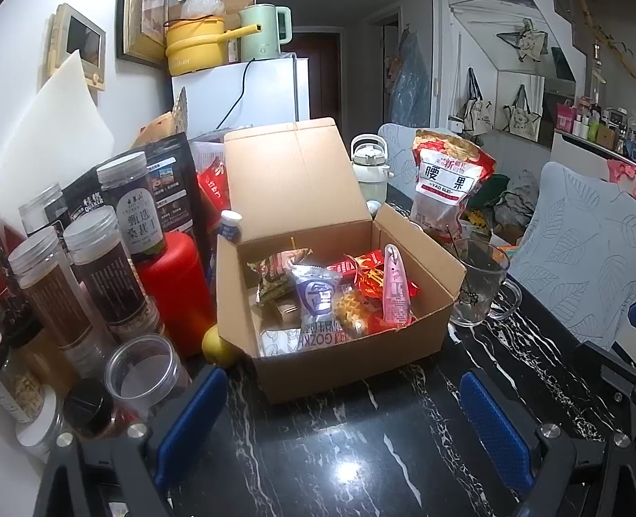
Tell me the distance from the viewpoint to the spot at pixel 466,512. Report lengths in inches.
The camera is 6.7 inches from the spot at pixel 466,512.

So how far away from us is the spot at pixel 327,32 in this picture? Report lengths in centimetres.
The camera is 301.3 centimetres from the spot at pixel 327,32.

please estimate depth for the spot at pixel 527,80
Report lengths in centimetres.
I'd estimate 172.5 centimetres.

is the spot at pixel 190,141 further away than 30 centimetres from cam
Yes

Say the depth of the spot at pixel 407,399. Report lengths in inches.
Close to 11.7 inches.

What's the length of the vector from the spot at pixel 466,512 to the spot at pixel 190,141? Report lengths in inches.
It's about 31.6 inches.

